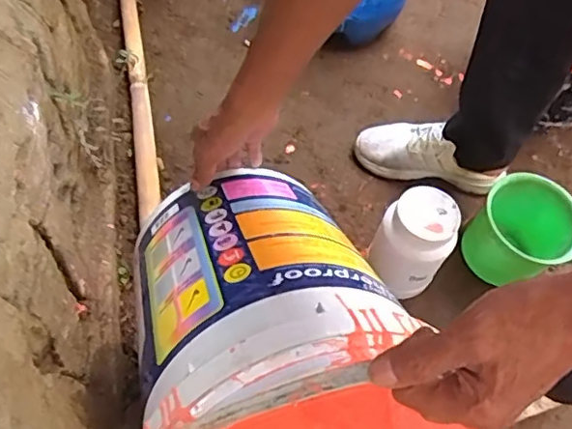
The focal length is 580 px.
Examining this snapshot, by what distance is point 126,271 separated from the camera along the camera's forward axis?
88.7 cm

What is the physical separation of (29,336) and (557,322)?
484 millimetres

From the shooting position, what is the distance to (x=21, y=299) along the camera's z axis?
577 mm

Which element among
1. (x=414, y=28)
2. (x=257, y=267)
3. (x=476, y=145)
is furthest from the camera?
(x=414, y=28)

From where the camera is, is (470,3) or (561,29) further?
(470,3)

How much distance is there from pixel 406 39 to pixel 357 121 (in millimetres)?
272

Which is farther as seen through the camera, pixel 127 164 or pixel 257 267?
pixel 127 164

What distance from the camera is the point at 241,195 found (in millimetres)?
637

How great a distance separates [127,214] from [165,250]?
34.6 cm

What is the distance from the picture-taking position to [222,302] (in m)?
0.494

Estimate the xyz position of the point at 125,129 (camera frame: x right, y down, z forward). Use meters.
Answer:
(-0.279, -0.146, 1.001)

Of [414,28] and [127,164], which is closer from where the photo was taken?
[127,164]

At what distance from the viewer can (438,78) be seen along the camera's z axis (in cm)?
115.3

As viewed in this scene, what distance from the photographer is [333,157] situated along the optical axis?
1.008 metres

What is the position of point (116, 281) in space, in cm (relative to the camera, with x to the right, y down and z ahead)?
(-24.9, 9.9, 84.9)

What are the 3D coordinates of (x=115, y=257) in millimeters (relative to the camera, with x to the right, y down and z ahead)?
(-259, 65, 878)

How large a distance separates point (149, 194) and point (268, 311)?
1.747 ft

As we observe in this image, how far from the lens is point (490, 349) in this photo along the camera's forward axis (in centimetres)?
28.2

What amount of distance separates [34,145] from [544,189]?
70.9 centimetres

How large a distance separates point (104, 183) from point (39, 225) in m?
0.278

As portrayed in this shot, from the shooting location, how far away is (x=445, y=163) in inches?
36.80

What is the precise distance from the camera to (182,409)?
42.0cm

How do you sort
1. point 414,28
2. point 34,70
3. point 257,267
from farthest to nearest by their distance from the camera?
point 414,28 > point 34,70 > point 257,267
